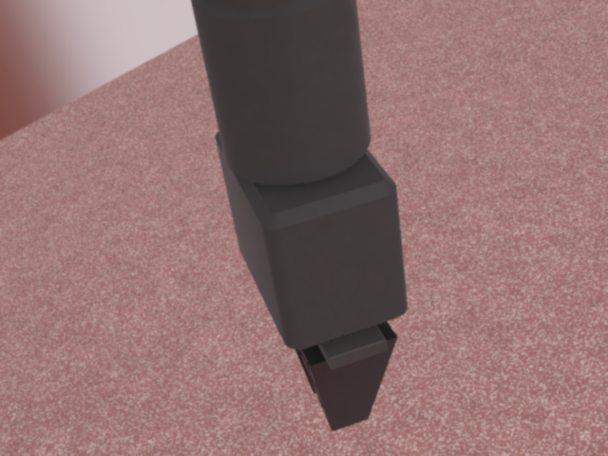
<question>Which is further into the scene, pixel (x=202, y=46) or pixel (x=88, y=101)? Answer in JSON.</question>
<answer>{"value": "pixel (x=88, y=101)"}</answer>
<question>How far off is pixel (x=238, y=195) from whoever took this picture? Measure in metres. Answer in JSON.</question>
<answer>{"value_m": 0.346}</answer>
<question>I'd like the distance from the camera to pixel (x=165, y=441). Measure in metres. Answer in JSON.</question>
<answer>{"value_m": 2.030}</answer>
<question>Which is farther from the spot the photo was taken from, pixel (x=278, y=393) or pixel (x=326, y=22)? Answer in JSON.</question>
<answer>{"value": "pixel (x=278, y=393)"}</answer>
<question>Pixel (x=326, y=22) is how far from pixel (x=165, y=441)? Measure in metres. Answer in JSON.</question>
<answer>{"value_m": 1.841}</answer>
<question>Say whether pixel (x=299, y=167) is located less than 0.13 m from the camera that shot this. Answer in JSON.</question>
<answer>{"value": false}</answer>
